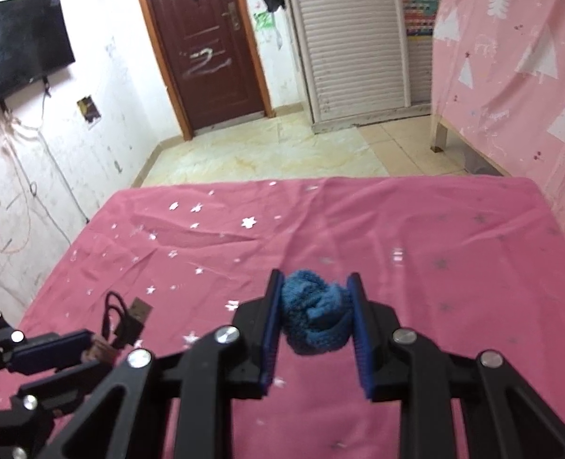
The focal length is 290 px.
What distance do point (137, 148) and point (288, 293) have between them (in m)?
2.60

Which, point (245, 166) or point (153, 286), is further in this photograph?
point (245, 166)

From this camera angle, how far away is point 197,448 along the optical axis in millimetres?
46

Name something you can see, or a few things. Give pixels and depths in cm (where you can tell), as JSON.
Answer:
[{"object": "balled blue knitted cloth", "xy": [316, 317], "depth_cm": 9.6}, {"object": "cloth-covered table", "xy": [451, 255], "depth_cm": 19.6}, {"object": "brown door", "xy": [200, 33], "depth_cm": 204.8}, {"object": "wall TV", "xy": [7, 52]}, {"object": "white louvred cabinet", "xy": [347, 24], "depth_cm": 154.6}]

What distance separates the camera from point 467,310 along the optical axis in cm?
16.1

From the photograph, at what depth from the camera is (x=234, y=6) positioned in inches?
74.97

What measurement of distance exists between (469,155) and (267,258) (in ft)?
5.27

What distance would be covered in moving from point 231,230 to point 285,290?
18.3cm

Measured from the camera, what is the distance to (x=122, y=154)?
2.00m

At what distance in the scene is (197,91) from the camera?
7.899 ft

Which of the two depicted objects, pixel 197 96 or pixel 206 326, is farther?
pixel 197 96

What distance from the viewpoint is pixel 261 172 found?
6.101 ft

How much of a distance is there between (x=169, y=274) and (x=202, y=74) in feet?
8.46

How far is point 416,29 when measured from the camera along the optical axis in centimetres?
156.3

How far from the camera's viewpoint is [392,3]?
1.42 metres

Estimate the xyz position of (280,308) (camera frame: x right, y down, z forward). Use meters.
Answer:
(-0.001, 0.029, 0.103)

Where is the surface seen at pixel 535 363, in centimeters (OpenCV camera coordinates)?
(15.3, 8.9, 11.5)

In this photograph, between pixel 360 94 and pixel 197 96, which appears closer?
pixel 360 94
